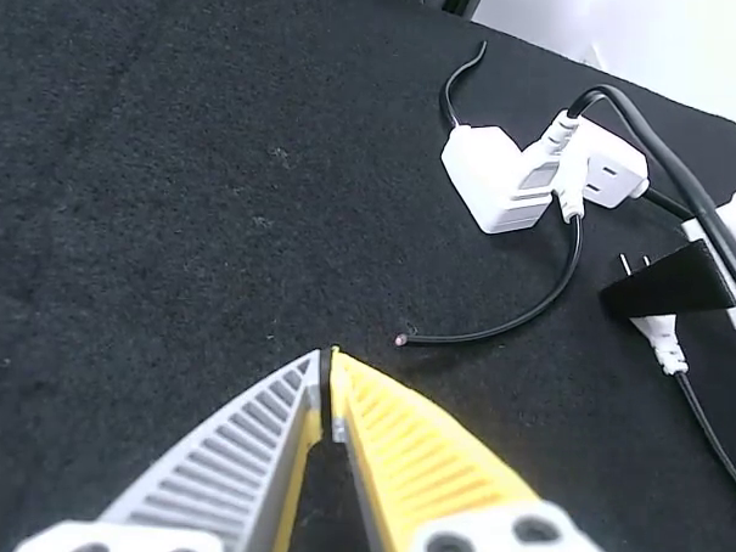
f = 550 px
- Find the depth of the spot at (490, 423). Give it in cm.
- 18.3 cm.
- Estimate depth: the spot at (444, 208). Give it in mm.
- 238 mm.
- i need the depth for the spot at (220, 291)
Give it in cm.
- 17.7 cm.
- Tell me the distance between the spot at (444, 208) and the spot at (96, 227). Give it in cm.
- 13.6 cm.
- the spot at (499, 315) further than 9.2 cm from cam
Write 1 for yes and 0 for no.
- 1
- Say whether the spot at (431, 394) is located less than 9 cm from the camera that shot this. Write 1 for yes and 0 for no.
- 0
